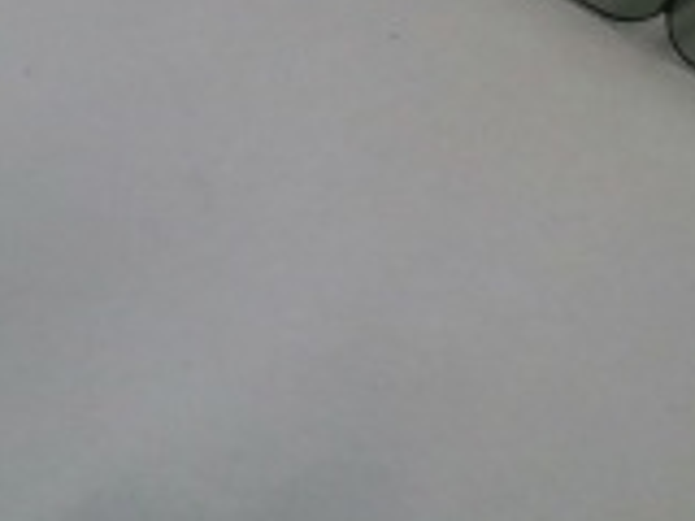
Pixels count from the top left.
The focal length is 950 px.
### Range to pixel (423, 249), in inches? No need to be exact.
8 in.

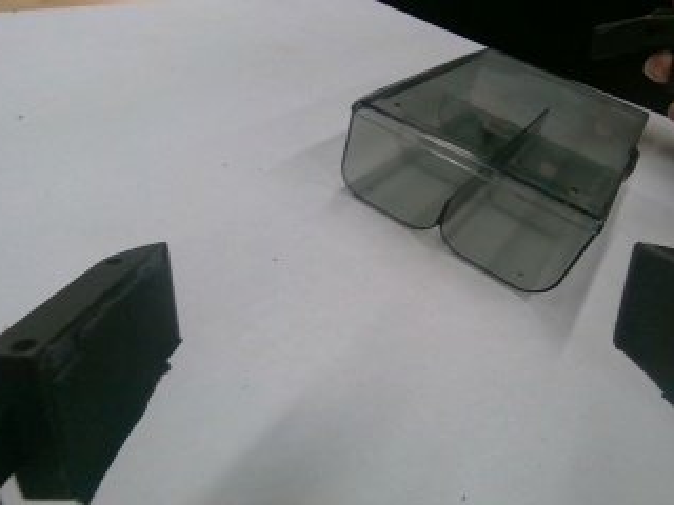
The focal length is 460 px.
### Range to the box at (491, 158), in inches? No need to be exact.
8 in.

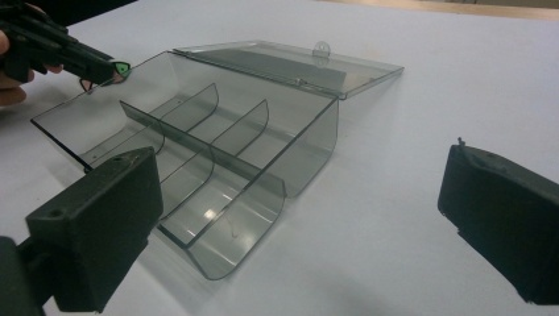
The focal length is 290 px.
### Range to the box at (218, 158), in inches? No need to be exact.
8 in.

